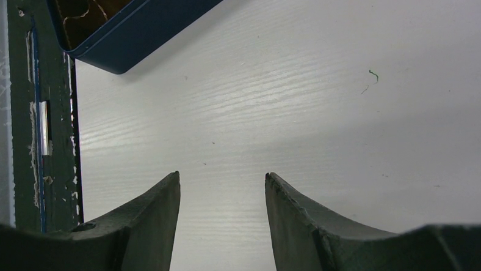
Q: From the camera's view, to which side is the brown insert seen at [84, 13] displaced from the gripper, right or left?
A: left
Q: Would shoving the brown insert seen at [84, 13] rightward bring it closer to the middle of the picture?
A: yes
